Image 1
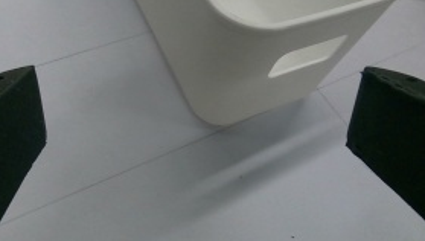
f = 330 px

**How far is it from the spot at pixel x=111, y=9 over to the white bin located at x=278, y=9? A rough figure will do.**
12 centimeters.

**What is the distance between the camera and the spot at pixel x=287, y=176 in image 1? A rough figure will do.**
20 centimeters.

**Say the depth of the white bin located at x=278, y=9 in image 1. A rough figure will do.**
24 centimeters.

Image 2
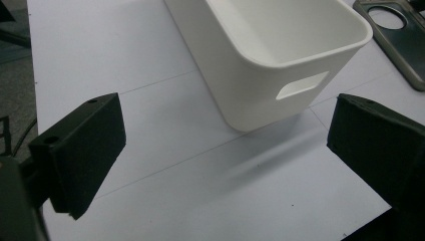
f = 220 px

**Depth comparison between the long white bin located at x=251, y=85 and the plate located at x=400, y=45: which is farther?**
The plate.

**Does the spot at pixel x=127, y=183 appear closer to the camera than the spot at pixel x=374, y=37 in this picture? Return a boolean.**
True

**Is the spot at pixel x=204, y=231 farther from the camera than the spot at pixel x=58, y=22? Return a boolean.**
False

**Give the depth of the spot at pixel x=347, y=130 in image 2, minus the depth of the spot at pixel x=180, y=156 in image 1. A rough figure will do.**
-11 centimeters.

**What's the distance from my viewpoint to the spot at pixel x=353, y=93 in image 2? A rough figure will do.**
24 centimeters.

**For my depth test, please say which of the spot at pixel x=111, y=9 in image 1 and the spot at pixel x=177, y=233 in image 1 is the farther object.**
The spot at pixel x=111, y=9 in image 1.

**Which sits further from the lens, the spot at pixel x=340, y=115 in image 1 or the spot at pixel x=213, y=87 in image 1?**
The spot at pixel x=340, y=115 in image 1.

